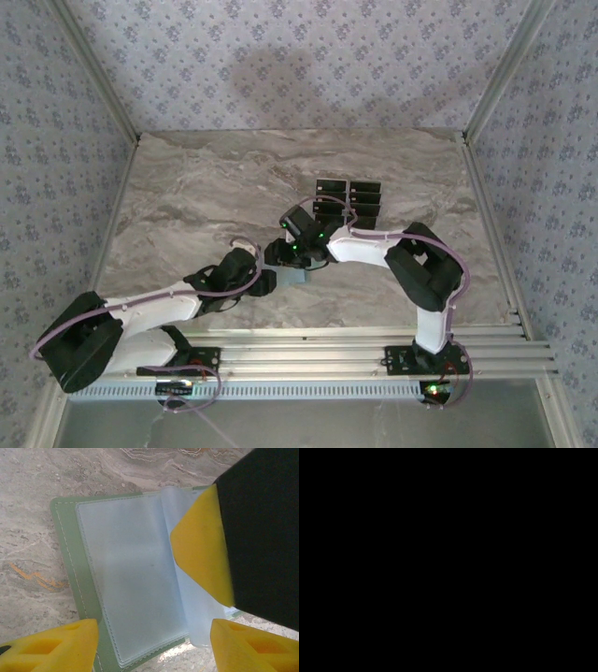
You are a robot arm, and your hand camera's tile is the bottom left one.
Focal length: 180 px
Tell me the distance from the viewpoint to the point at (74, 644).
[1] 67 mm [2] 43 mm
[1] 67 mm
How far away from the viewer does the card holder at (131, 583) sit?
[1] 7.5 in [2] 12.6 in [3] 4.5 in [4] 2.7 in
[3] 4.5 in
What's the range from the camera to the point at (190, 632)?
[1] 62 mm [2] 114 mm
[2] 114 mm
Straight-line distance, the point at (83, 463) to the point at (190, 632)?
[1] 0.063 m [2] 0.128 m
[2] 0.128 m
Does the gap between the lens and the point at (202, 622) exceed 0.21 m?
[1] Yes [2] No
[2] No
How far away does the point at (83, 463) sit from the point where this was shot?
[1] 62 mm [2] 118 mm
[2] 118 mm
